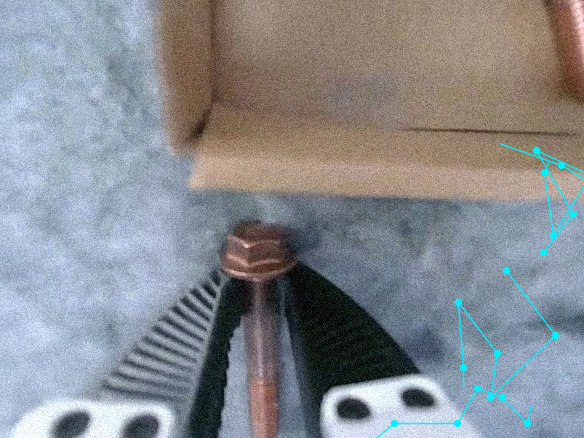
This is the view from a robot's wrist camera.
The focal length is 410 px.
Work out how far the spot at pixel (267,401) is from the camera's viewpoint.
13.2 cm
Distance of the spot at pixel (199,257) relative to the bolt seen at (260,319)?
2.6 cm
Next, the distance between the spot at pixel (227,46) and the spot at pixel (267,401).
10.5 cm
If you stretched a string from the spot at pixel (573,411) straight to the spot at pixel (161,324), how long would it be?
15.0 cm
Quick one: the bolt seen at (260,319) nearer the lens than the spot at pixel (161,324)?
no
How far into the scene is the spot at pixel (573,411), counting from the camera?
14.8 cm
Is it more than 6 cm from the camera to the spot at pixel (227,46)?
yes
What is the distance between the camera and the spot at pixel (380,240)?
12.3 cm
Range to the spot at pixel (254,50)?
10.5 cm
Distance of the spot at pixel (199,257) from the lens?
12.3 cm
